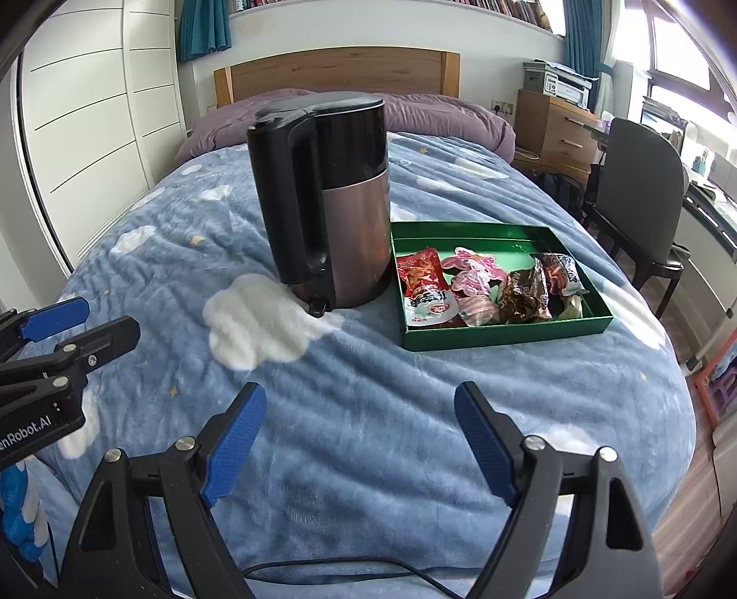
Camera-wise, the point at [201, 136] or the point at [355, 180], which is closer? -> The point at [355, 180].
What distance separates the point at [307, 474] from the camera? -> Approx. 20.1 centimeters.
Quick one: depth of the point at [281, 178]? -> Approx. 17.8 centimeters.
